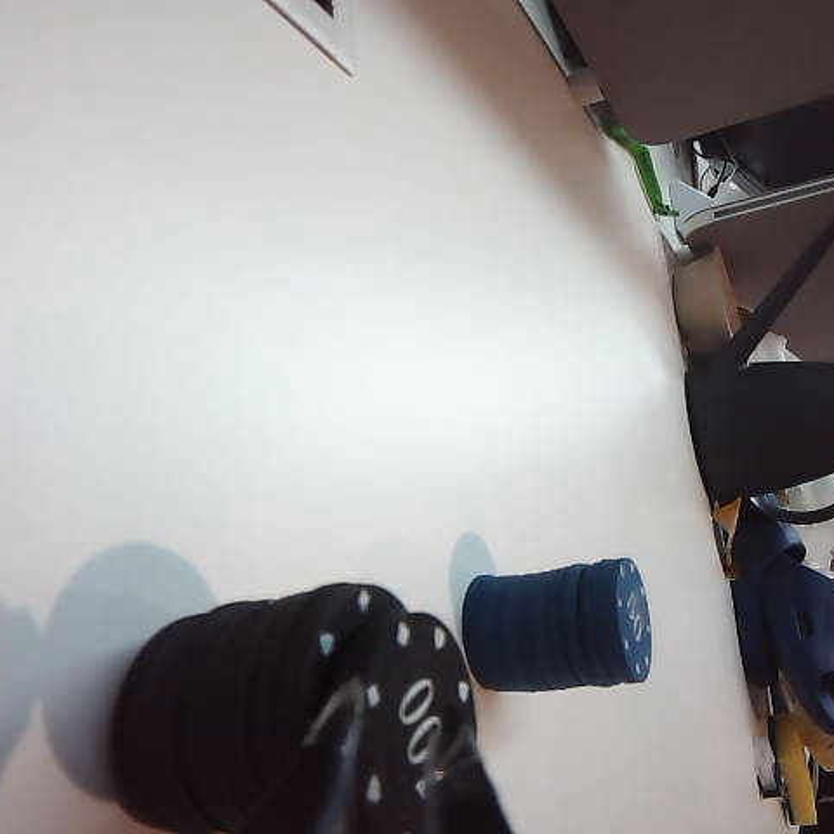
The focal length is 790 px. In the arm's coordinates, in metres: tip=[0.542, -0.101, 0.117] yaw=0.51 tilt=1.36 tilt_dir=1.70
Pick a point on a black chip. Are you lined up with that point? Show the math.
Black chip: pixel (403, 671)
Where the gripper would land if lowered vertically: (30, 784)
Offset right in the image ≈ 0.021 m
Offset up in the image ≈ 0.016 m
Image right, in the arm's axes = (cos(yaw), sin(yaw)) = (cos(0.51), sin(0.51)) = (0.873, 0.488)
Image up, in the arm's axes = (-sin(yaw), cos(yaw)) = (-0.488, 0.873)
Move = offset right × image right + offset up × image up = 0.021 × (0.873, 0.488) + 0.016 × (-0.488, 0.873) = (0.011, 0.024) m
Goal = tip + move = (0.542, -0.101) + (0.011, 0.024) = (0.553, -0.077) m
Distance to move = √(0.011² + 0.024²) = 0.026 m
Lined up (within 0.02 m)? 0.026 ≥ 0.02, so no
